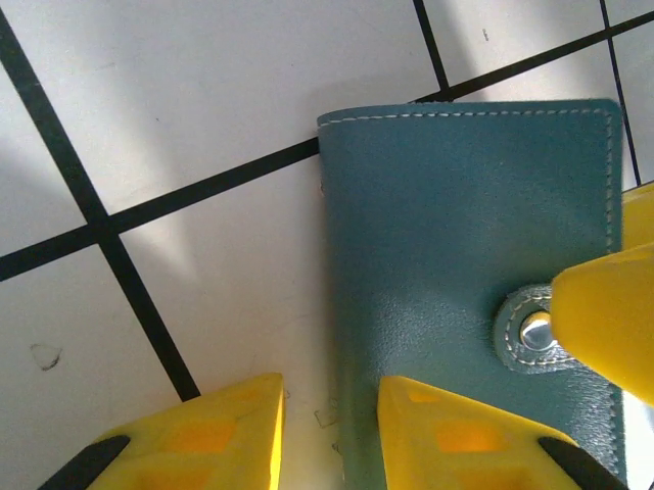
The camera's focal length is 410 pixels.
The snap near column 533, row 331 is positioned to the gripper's right.
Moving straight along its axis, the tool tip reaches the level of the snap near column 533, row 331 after 0.010 metres.
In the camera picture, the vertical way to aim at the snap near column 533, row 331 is up.
